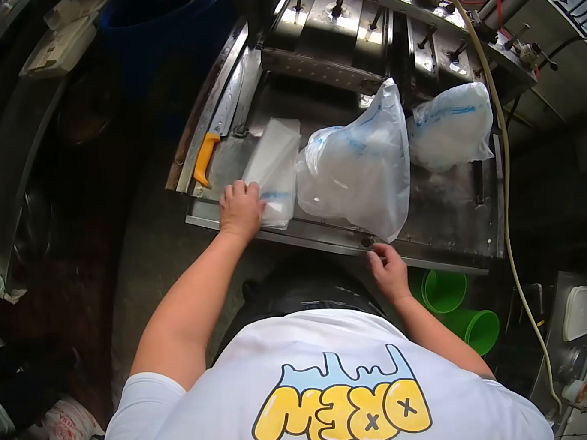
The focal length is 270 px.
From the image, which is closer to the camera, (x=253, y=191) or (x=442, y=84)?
(x=253, y=191)

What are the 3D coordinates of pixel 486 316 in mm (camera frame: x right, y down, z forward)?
(1080, 552, 1124)

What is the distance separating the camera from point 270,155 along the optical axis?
2.045 feet

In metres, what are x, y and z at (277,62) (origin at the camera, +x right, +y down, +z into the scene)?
(-0.050, -0.422, 0.616)

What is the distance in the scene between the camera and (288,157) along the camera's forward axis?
628 mm

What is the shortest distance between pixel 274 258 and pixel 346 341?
3.701 feet

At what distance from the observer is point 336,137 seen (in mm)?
405

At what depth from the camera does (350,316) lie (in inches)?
12.38

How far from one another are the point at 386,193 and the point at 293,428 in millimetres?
296

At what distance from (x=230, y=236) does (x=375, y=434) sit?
43.5 cm

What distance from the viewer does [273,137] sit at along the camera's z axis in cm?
63.4

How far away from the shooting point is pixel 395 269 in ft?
1.699

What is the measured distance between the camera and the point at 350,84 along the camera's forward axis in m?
0.644

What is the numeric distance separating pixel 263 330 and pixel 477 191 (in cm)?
79.0

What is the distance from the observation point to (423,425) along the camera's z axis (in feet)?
0.471

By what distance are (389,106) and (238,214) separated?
0.355 m

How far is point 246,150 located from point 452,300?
120.0 centimetres

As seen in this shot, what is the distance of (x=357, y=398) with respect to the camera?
17.9cm

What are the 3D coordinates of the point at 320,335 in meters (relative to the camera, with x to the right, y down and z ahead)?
(0.029, 0.131, 0.277)
